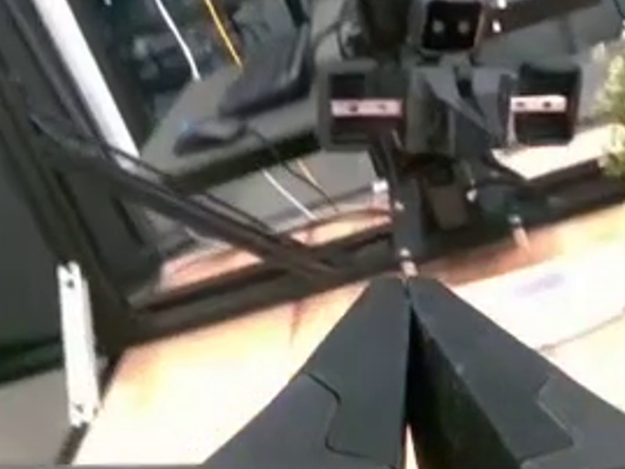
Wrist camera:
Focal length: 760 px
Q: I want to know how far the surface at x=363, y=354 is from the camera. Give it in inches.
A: around 3.1 in
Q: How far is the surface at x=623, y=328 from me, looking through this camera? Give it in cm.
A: around 54.1 cm
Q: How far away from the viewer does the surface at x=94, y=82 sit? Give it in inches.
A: around 141.3 in
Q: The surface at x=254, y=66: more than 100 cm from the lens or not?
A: yes
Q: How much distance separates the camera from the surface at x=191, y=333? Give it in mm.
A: around 769 mm
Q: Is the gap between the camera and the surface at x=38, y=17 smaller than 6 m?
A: yes
